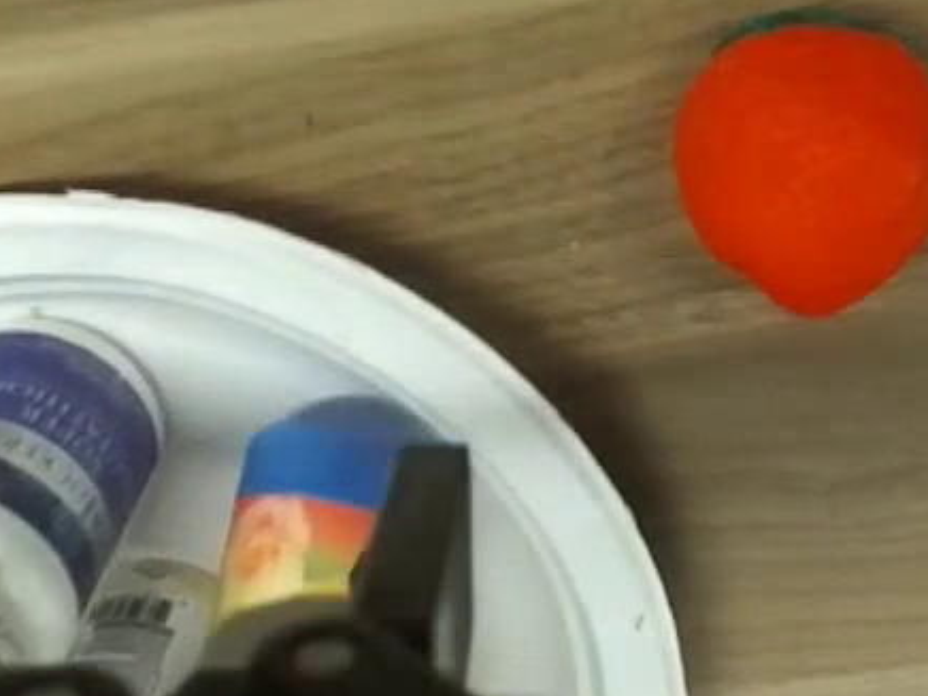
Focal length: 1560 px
<question>Give me the range from the camera to the purple-blue label. Answer in a sentence.</question>
<answer>The purple-blue label is at a depth of 26.4 centimetres.</answer>
<question>width of the orange toy at (x=814, y=116)? Answer in a sentence.</question>
<answer>The real-world width of the orange toy at (x=814, y=116) is close to 4.4 centimetres.</answer>
<question>Give the depth of the white plate relative to the camera. Answer in a sentence.</question>
<answer>The white plate has a depth from the camera of 27.9 centimetres.</answer>
<question>Need depth of the orange toy at (x=814, y=116) from the camera. Answer in a sentence.</question>
<answer>The camera sees the orange toy at (x=814, y=116) at a depth of 23.6 centimetres.</answer>
